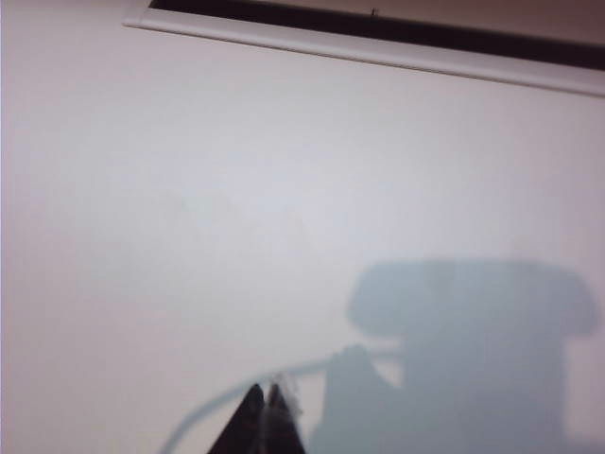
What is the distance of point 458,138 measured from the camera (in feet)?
0.592

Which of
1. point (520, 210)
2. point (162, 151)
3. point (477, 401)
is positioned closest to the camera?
point (477, 401)

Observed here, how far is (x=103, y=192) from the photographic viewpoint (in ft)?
0.620

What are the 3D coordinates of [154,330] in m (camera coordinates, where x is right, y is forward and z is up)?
(-0.058, 0.164, -0.040)

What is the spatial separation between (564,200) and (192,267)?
0.147 metres

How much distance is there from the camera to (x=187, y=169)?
18.8 cm

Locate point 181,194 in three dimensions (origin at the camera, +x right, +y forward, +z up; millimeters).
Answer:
(-54, 184, 13)

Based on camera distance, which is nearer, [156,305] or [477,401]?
[477,401]

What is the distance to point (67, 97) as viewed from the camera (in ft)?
0.692

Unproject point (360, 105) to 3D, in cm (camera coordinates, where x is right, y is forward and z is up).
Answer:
(2.3, 19.2, 5.3)

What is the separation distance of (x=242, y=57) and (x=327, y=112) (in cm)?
5.4

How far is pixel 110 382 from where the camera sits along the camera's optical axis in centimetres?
15.8

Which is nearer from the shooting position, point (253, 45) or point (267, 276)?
point (267, 276)

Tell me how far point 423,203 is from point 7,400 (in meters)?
0.175

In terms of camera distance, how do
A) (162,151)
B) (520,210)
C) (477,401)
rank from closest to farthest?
(477,401) < (520,210) < (162,151)

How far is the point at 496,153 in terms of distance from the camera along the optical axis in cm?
17.6

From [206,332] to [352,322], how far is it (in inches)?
2.15

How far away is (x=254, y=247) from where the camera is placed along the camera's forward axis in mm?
172

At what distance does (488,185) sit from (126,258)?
149 millimetres

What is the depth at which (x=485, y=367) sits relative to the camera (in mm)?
147

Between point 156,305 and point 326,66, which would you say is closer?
point 156,305

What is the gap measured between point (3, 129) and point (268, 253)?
149 mm

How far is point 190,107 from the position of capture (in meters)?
0.201
